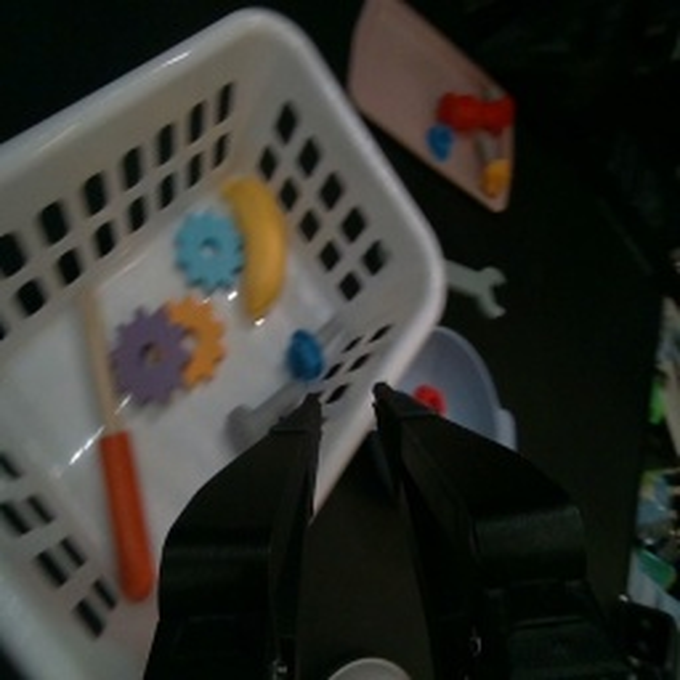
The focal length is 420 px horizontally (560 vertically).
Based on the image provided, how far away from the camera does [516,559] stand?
71 mm

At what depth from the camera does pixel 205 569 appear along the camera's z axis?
2.73 inches

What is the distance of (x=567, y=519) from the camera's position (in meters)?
0.073
